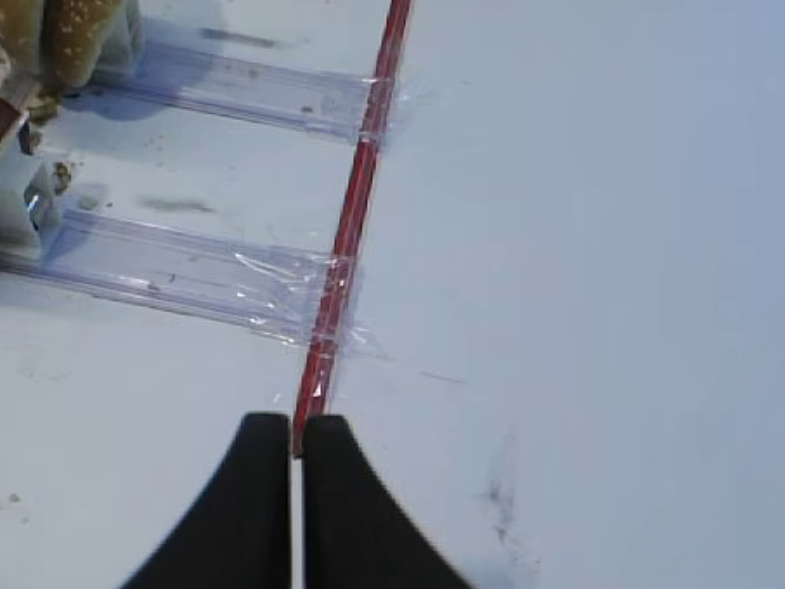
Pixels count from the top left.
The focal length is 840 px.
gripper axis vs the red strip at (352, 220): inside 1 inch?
No.

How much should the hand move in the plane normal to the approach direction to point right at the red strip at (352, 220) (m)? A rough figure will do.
It's 0.03 meters to the right and 0.05 meters down in the gripper's frame.

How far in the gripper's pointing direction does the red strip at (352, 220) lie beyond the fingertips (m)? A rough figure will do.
Something like 0.24 meters.

